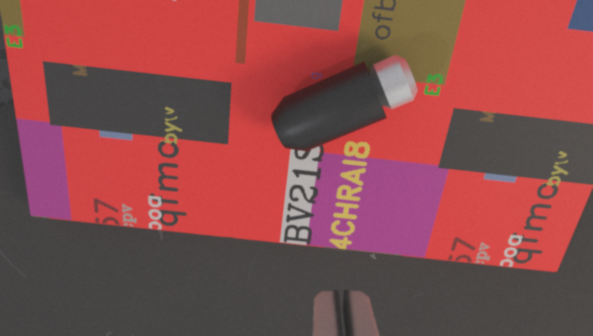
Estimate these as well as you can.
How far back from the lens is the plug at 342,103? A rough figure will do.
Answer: 183 millimeters
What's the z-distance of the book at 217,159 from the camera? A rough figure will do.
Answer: 219 millimeters
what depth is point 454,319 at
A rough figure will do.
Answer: 271 millimeters
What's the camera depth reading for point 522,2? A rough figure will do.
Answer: 187 millimeters
